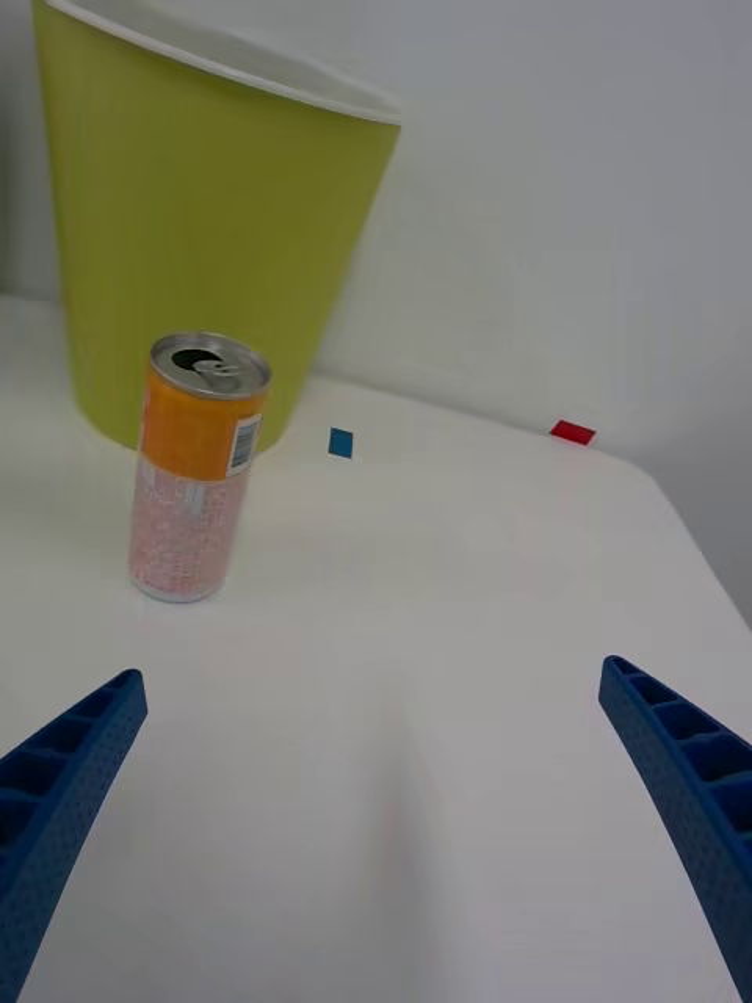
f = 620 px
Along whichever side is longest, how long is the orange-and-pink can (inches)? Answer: 5.4 in
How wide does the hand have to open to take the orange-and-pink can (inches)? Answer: 1.9 in
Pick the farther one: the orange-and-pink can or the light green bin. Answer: The light green bin
